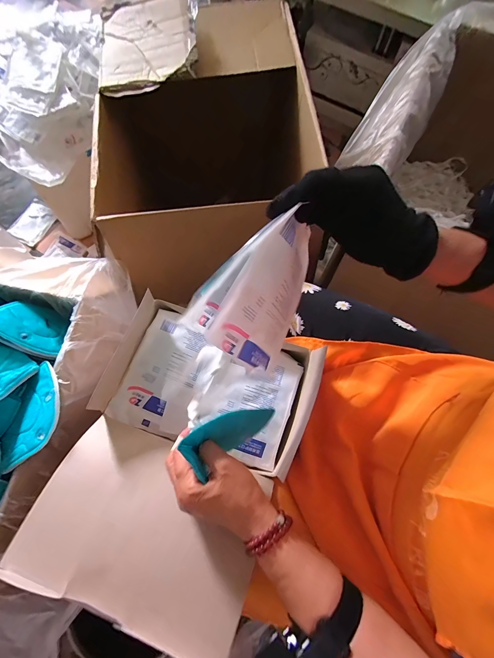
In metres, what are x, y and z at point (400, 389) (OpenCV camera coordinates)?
(0.210, 0.087, 0.402)

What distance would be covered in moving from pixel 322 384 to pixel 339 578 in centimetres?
23.0

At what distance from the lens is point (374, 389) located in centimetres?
40.2

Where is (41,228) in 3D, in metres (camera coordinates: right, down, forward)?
(-0.767, -0.363, 1.099)

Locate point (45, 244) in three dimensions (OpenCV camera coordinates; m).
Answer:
(-0.740, -0.298, 1.075)

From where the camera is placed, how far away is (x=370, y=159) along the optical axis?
615 mm

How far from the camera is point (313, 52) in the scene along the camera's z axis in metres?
1.139

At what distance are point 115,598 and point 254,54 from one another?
0.910 metres

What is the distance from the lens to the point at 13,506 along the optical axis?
0.335m

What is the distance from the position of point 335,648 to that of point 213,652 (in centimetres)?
13.0

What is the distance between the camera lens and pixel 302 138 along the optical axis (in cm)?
62.9

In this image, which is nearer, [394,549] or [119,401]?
[394,549]

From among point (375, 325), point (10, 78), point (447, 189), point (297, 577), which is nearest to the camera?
point (297, 577)

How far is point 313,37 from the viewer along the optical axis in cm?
110.0

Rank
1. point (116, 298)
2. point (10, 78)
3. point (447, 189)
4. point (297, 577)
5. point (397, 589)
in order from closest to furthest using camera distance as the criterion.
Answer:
point (297, 577)
point (397, 589)
point (116, 298)
point (10, 78)
point (447, 189)

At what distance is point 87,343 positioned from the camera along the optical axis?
1.396 ft

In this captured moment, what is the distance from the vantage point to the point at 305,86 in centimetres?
59.8

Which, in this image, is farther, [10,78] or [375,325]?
[10,78]

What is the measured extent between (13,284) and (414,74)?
86.2cm

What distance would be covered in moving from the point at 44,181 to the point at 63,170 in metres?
0.099

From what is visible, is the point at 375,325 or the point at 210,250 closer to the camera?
the point at 375,325

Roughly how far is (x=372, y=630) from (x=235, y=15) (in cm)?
100.2

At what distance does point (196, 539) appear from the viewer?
31.9 centimetres
